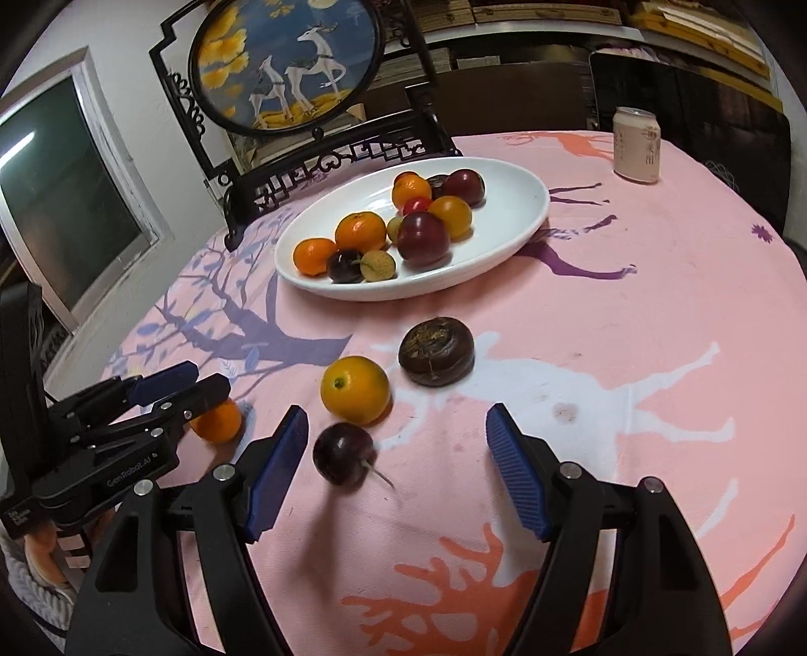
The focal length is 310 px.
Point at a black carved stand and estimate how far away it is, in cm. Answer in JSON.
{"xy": [413, 133], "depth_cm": 42.3}
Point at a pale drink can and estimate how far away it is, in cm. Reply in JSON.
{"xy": [629, 130], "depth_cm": 22.5}
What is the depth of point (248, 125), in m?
0.365
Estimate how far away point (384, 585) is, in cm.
9.9
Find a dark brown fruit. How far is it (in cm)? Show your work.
Pixel: (435, 353)
Endpoints: (399, 351), (474, 351)
Apparent size = 474 − 399 = 75 px
True size ≈ 4.0 cm
Distance from the camera = focal length × true size ÷ apparent size = 310 × 4.0 ÷ 75 = 16.5 cm
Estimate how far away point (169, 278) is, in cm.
104.0
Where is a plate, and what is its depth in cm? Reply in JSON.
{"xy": [514, 210], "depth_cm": 25.3}
